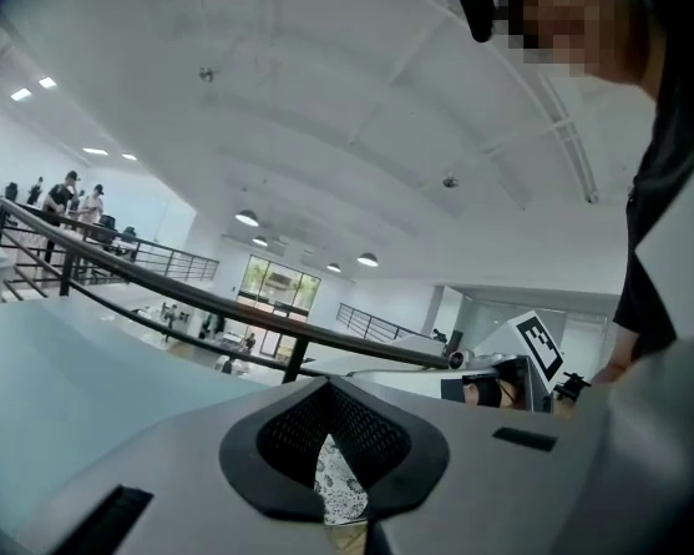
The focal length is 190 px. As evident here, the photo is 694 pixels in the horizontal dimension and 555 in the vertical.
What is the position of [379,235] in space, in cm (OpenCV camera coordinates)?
(96.3, -125.0, 551.1)

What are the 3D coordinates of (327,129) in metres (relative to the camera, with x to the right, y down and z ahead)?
(-0.276, -2.479, 2.684)

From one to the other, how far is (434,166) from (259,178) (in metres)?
3.913

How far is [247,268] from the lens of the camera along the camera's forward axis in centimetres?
684.0

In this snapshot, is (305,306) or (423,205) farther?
(305,306)

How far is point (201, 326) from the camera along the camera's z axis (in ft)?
20.523

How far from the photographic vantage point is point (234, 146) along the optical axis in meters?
3.108

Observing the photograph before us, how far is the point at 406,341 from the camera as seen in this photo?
9.873 feet

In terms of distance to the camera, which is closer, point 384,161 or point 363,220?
point 384,161

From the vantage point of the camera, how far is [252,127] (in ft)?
8.774

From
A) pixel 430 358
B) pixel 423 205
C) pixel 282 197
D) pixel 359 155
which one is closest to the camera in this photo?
pixel 430 358

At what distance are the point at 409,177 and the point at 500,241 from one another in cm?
209.4

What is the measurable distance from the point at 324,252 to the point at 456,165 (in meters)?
5.315

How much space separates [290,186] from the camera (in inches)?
167.30

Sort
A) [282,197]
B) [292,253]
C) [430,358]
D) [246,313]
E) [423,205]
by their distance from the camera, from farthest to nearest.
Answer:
[292,253], [282,197], [423,205], [430,358], [246,313]

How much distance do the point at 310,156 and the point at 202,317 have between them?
7.389m

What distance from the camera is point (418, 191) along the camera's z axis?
11.539 ft

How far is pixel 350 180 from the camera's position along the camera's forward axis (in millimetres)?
3747

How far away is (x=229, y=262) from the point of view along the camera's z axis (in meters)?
6.616

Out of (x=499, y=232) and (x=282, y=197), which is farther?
(x=282, y=197)

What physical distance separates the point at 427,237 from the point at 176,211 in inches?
276.36

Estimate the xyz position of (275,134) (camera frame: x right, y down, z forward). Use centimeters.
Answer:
(-122.6, -264.1, 282.4)

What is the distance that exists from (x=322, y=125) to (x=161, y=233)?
16.553 ft
